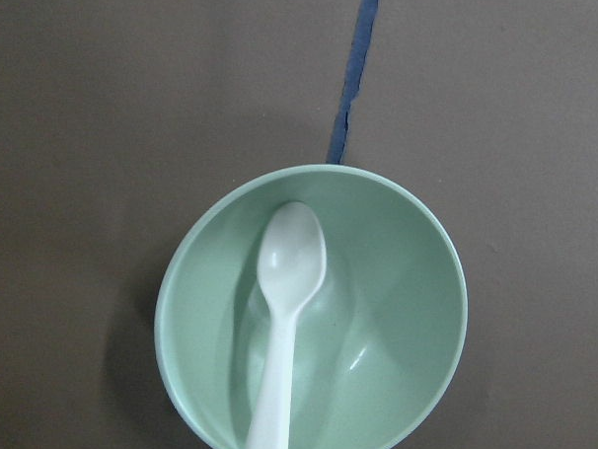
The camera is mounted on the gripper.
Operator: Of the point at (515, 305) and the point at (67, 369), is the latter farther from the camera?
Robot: no
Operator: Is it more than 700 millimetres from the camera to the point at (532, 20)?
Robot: no
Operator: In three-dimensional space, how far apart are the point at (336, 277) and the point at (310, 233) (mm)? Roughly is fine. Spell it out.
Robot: thirty-six millimetres
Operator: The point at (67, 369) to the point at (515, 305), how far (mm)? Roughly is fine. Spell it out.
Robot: two hundred fifty-five millimetres
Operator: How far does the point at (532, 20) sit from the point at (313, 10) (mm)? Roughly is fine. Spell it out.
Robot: one hundred thirty millimetres
